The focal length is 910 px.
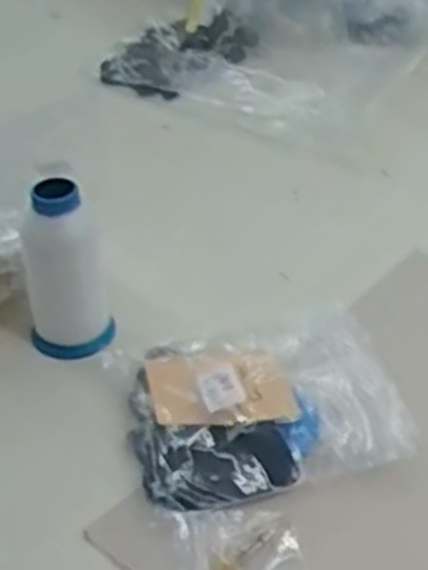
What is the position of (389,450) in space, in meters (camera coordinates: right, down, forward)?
(0.104, 0.099, 0.546)

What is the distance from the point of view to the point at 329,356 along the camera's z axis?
588 millimetres

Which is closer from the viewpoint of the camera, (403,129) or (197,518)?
(197,518)

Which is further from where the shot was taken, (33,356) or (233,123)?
(233,123)

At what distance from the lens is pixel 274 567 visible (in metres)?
0.50

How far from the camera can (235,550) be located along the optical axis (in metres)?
0.50

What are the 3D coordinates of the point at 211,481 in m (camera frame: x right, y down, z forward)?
(-0.002, 0.117, 0.533)

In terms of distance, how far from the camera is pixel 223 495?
52.8 centimetres

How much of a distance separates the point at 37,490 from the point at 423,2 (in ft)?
2.33

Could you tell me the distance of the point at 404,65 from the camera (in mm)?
863

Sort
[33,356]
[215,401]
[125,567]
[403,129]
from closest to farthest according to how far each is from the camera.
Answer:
[125,567] < [215,401] < [33,356] < [403,129]

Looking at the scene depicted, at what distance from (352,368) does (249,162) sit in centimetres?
33.0

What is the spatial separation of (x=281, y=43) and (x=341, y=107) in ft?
0.57

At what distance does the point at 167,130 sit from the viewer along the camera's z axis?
899mm

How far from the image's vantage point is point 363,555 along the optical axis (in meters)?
0.50

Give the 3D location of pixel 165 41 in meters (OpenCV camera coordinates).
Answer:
(-0.055, -0.273, 1.037)

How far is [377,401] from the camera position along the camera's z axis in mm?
566

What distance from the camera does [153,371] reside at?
24.02 inches

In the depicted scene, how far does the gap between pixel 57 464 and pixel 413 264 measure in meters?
0.32

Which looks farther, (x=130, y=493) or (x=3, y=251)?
(x=3, y=251)

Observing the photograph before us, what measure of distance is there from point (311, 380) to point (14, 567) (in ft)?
0.71

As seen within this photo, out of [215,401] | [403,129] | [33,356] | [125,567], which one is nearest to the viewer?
[125,567]
